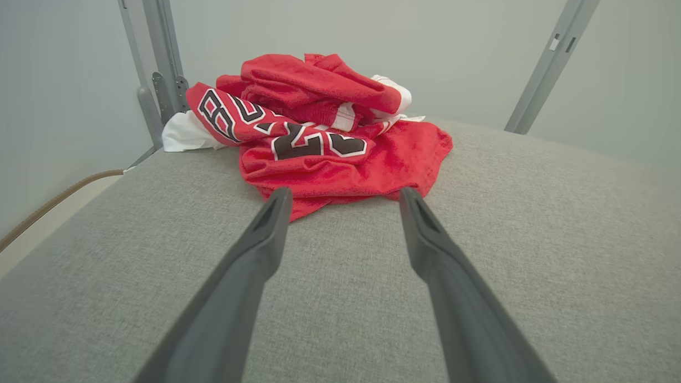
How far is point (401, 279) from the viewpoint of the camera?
19.2 cm

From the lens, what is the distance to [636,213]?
276mm

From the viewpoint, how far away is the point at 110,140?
22.90 inches

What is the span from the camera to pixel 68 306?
6.30 inches

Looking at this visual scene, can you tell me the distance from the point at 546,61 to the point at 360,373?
84.0 cm

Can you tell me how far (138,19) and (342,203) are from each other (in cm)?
73.3

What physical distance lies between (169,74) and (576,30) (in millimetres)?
1040

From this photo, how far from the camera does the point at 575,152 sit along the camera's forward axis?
37.5 centimetres

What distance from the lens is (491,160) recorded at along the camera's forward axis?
0.323 m

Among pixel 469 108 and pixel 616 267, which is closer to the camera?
pixel 616 267

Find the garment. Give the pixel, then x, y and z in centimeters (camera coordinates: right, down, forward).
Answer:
(325,157), at (-1.2, -2.9, 22.7)

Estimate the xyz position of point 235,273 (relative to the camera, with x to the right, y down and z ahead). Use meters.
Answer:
(-0.028, 0.021, 0.072)

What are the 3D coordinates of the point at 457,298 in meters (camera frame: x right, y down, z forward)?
(0.029, 0.027, 0.069)

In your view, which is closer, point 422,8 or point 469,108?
point 422,8

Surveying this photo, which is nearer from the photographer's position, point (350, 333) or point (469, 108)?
point (350, 333)

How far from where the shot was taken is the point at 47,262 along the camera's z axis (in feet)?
0.597

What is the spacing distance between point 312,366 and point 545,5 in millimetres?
835

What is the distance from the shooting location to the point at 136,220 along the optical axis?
0.699 ft
